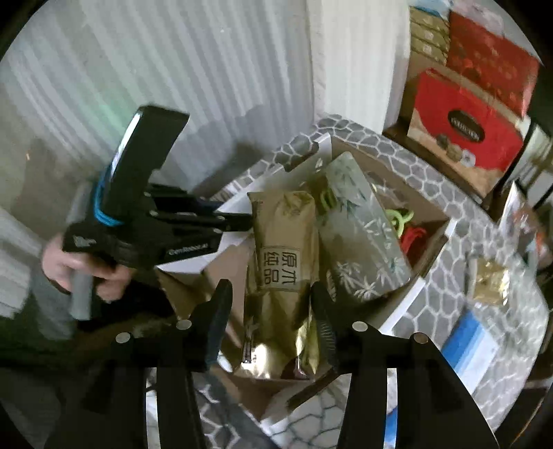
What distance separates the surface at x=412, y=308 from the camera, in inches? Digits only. 7.0
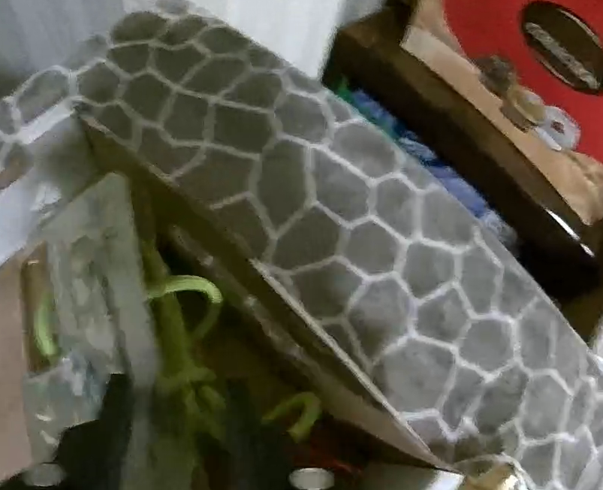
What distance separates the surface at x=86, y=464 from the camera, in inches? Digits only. 2.9
